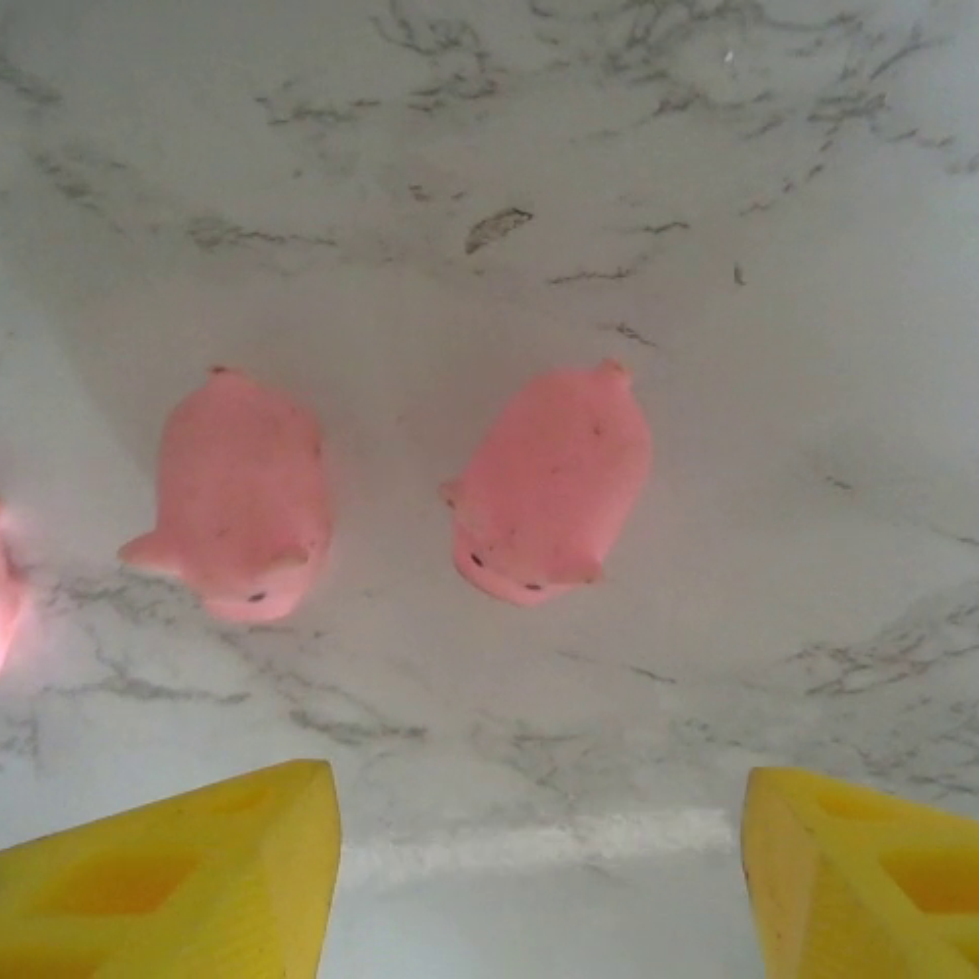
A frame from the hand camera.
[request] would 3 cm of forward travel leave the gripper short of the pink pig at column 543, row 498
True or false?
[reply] True
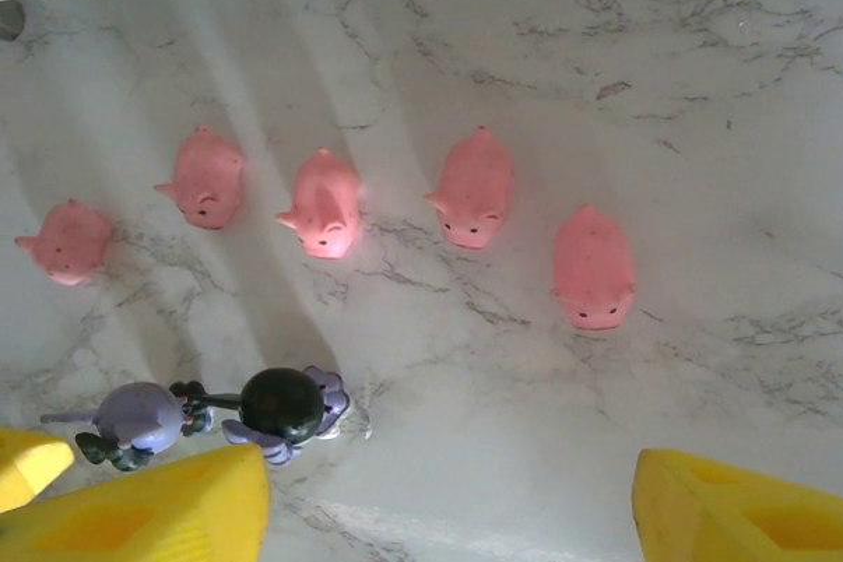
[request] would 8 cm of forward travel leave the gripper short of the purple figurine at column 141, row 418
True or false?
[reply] True
